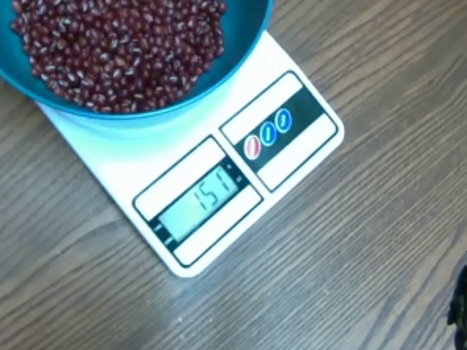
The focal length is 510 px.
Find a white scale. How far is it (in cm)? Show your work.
Location: (194, 169)
Endpoints: (110, 196), (287, 56)
Size in the image = √((287 − 110)² + (196 − 56)²) = 226 px
Physical size ≈ 15.1 cm
Distance from the camera = focal length × physical size / size in the image = 510 × 15.1 / 226 = 34.1 cm
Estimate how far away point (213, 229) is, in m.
0.324
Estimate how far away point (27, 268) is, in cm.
31.7
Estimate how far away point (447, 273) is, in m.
0.353
